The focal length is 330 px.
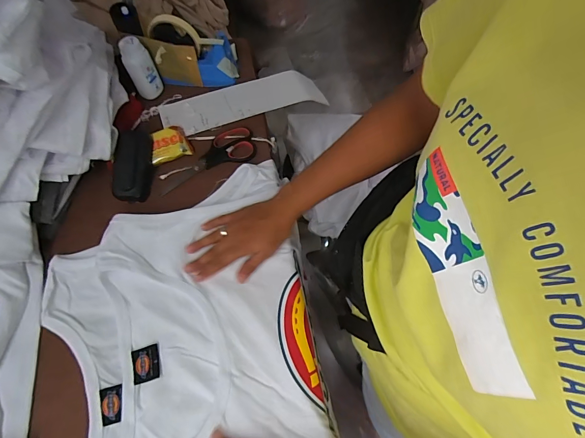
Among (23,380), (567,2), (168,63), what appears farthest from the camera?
(168,63)

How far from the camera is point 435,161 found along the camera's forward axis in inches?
8.92

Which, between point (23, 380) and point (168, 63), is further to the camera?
point (168, 63)

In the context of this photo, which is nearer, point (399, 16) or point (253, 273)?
point (253, 273)

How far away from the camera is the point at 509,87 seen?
0.630 ft

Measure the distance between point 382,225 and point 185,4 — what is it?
0.655 meters

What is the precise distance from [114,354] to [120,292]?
0.254 ft

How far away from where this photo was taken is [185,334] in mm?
426

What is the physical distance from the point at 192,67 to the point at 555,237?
0.594 metres

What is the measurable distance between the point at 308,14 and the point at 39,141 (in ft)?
5.795

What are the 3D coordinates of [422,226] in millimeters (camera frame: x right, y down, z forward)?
(91, 5, 232)

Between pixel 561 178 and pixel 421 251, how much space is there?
93 mm

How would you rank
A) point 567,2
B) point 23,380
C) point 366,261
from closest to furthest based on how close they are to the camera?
point 567,2, point 366,261, point 23,380

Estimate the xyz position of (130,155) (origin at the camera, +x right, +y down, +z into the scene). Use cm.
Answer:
(-24.7, -9.8, 51.2)

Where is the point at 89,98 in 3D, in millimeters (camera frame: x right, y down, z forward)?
(-283, -168, 467)

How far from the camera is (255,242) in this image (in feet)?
1.479

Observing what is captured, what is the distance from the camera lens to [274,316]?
1.434ft

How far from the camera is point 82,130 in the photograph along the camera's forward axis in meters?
0.462

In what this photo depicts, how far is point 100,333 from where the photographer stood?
430 mm

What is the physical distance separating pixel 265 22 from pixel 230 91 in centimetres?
137.8

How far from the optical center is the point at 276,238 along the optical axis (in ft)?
1.487

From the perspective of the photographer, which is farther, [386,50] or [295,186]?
[386,50]

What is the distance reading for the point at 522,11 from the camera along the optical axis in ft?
0.606
